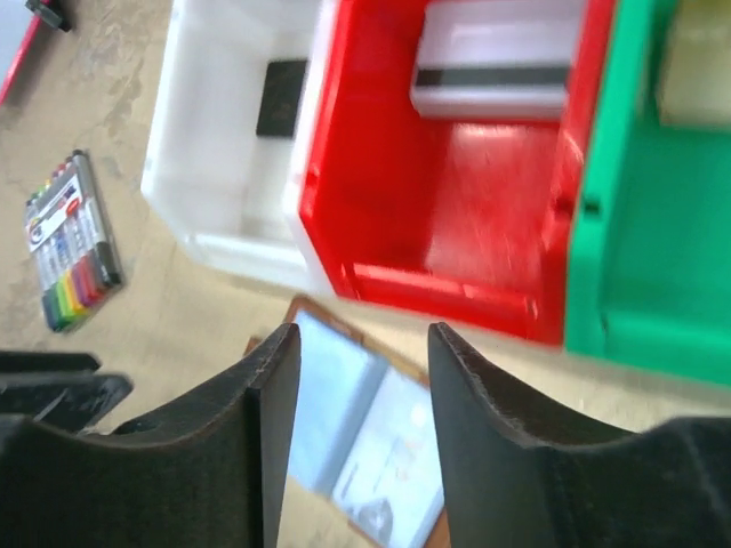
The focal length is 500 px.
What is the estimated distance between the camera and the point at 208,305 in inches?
14.54

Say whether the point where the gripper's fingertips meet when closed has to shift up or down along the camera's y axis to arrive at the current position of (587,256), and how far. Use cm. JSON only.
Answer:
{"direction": "up", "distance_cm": 2.4}

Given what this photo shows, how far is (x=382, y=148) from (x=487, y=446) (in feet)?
0.685

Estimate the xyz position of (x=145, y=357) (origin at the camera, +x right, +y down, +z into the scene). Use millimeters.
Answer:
(-178, 68, 401)

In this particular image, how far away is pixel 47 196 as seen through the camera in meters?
0.462

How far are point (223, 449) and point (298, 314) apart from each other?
0.247m

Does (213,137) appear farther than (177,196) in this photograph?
Yes

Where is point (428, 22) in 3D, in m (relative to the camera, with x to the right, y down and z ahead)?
(0.034, -0.136, 0.269)

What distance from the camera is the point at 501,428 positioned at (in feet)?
0.236

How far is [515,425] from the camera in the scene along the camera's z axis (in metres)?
0.073

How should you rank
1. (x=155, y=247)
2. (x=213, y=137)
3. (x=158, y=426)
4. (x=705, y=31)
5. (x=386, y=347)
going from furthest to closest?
1. (x=155, y=247)
2. (x=213, y=137)
3. (x=386, y=347)
4. (x=705, y=31)
5. (x=158, y=426)

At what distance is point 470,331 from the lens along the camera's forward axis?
270 millimetres

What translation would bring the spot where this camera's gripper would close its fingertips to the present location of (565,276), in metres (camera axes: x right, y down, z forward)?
(0.076, -0.017, 0.037)

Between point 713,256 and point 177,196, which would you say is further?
point 177,196

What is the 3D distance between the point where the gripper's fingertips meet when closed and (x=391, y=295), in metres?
0.104

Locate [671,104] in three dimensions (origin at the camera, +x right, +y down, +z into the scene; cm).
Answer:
(13.9, -7.7, 22.3)

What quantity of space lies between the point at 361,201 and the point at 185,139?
129 millimetres

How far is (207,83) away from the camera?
1.053ft

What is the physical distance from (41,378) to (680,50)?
13.56 inches

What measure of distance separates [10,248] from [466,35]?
19.94 inches

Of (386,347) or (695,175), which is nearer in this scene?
(695,175)

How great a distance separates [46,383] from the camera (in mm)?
252

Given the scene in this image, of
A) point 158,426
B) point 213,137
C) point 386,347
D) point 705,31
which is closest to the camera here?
point 158,426

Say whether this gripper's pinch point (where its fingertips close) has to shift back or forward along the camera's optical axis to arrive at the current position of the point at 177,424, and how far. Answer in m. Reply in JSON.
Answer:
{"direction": "back", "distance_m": 0.075}

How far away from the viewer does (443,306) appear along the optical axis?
23.8cm

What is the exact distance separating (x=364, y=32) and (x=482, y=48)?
6.1 cm

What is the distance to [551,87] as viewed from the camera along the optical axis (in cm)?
23.3
